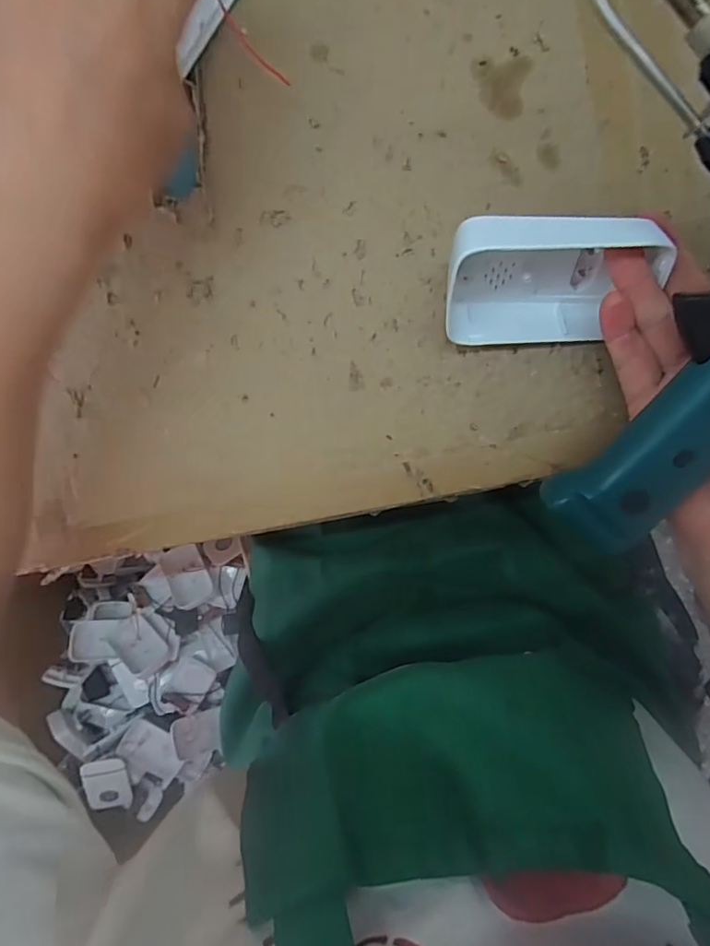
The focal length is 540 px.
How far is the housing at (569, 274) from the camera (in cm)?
25.4
